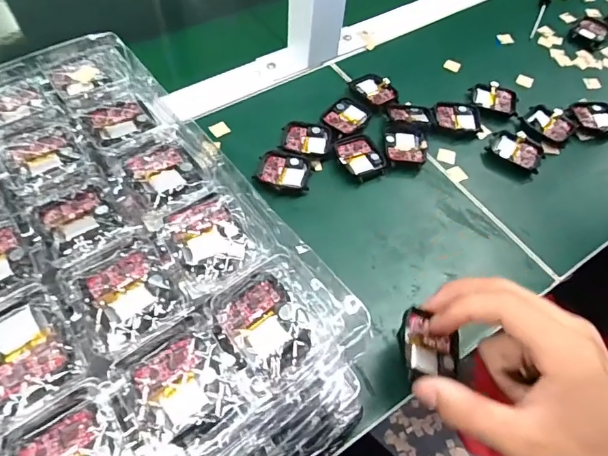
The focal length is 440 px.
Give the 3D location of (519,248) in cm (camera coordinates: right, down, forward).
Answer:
(17.2, 1.6, 35.7)

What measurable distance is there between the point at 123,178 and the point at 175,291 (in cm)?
8.1

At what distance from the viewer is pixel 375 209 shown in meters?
0.371

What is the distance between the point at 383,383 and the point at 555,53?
42.6cm

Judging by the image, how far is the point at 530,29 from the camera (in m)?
0.511

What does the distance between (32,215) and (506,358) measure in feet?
0.924

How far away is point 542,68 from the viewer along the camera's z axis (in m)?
0.481

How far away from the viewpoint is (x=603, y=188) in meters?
0.404

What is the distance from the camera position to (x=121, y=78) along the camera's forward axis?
29.7 cm

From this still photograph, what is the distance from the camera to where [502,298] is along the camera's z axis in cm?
24.3

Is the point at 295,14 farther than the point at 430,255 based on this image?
Yes

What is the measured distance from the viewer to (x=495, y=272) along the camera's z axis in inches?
13.64

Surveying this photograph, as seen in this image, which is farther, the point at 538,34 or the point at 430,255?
the point at 538,34

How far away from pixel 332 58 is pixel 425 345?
0.321m

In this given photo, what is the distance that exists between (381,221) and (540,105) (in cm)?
21.1

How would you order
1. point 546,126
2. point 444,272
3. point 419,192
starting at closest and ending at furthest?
point 444,272 → point 419,192 → point 546,126

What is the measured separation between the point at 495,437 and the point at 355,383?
75mm

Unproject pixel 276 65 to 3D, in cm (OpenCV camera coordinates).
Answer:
(-2.9, -16.8, 45.3)

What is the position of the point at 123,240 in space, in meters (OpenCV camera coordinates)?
(-0.094, 0.006, 0.226)

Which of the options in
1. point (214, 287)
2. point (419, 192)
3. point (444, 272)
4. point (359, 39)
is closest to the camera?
point (214, 287)

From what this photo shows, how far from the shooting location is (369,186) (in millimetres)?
381

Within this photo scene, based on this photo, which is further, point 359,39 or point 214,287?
point 359,39

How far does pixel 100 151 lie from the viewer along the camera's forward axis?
9.95 inches
